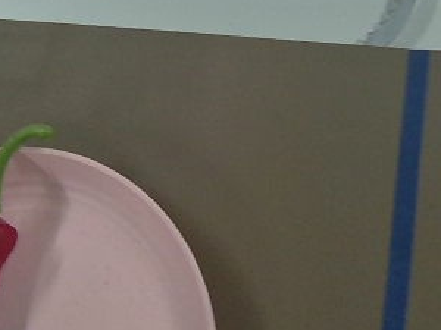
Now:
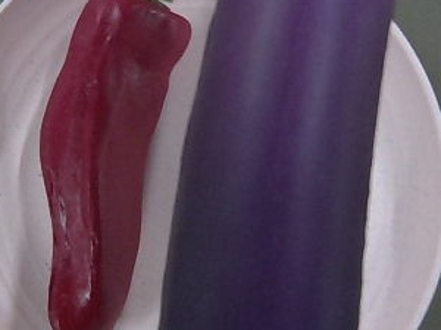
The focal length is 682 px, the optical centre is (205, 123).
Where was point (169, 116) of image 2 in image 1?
[5, 304]
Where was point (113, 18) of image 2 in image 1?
out of view
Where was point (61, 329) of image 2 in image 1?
out of view
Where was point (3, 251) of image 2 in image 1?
out of view
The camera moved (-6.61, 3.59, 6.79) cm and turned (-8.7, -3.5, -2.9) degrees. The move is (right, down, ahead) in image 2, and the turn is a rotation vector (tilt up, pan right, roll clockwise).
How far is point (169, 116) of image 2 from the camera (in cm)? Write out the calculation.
In image 1: (5, 304)
Lens distortion: small
With the camera's turn undone = (5, 304) rotated by (8.7, 3.5, 2.9) degrees = (48, 186)
Parallax in x = 48 - 169 = -121 px
Pixels from centre = 48 - 205 = -157 px
Depth = (focal length * move right - pixels from centre * move ahead) / parallax = (682 * (-6.61) - (-157) * 6.79) / (-121) = (-4508.02 - (-1066.03)) / (-121) = -3441.99 / (-121) = 28.4 cm
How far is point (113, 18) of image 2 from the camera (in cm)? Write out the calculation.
In image 1: out of view, so can't triangulate
Depth by eye ~ 25.3 cm
